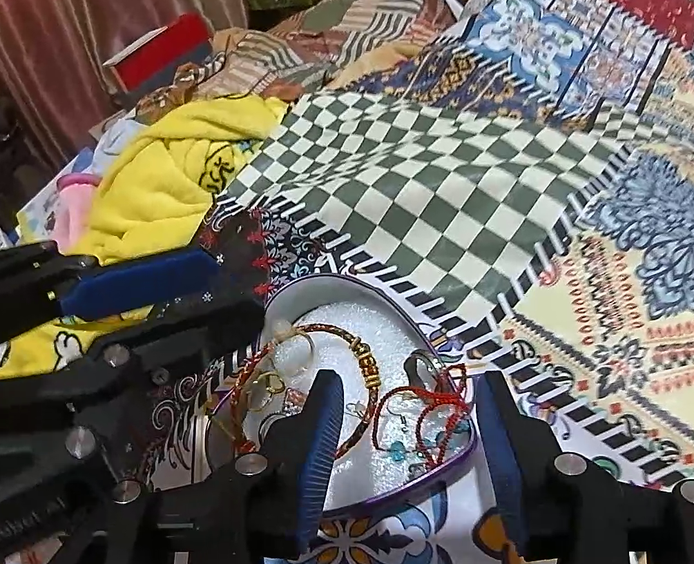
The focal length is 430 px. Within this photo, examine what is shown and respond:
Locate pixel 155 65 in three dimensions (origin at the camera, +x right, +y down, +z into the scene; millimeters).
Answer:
(-518, -554, 929)

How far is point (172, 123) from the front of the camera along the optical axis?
1.358ft

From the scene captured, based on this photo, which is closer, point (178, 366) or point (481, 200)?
point (178, 366)

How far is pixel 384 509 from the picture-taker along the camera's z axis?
0.15m

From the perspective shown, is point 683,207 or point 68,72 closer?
point 683,207

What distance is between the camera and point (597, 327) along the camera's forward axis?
0.16 meters

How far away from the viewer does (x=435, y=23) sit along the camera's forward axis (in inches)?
29.81

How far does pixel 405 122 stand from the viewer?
0.28 m

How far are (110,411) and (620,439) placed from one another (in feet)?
0.57

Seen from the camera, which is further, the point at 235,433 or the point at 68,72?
the point at 68,72

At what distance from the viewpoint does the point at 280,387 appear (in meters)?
0.16

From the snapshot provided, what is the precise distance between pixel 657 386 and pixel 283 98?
0.65 meters

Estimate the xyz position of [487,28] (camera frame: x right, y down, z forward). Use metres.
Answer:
(0.141, -0.273, 0.380)

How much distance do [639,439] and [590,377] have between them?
35mm

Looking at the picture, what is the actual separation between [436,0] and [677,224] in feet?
2.66

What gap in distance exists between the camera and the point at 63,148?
52.70 inches

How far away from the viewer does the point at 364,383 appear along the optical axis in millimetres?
164

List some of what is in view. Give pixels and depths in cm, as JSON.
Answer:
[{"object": "heart-shaped tray", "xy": [452, 461], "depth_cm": 13.4}]
